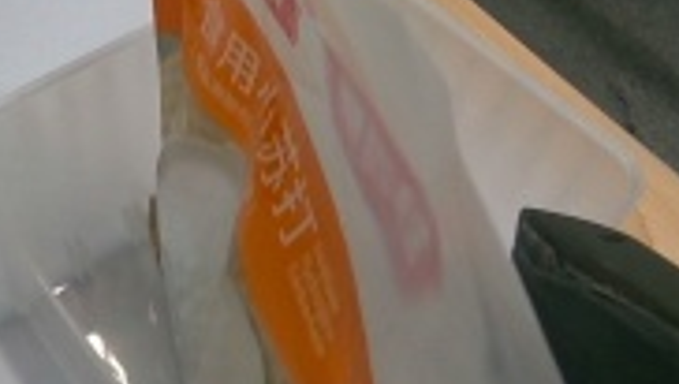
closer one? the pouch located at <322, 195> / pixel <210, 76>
pouch located at <322, 195>
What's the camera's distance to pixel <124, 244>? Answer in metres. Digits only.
0.292
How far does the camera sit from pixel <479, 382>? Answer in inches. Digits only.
4.6
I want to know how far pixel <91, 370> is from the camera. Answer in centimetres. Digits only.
26.3
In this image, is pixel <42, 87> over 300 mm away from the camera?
Nope.
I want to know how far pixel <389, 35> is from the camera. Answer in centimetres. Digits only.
12.1
